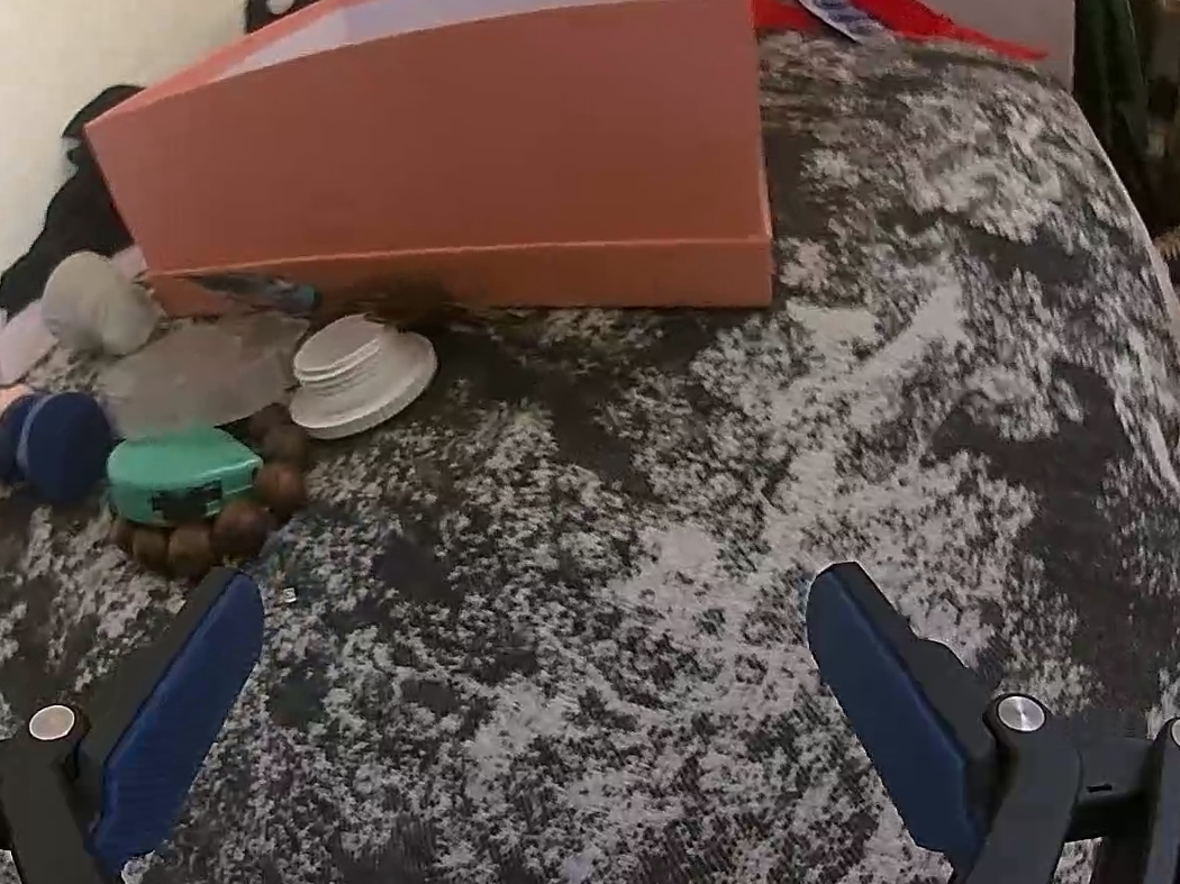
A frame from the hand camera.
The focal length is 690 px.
What sign is the blue figurine's horizontal offset from centre if leftward counts as positive, negative or positive? -> positive
If the right half of the photo were blacked out, could you still see the part of the teal case near (181, 477)? -> yes
Is it accurate to tell a viewer of this photo that the white lid sits on the right side of the blue figurine? -> yes
To move the teal case near (181, 477) away from the middle of the image, do I slide it left or right? -> left
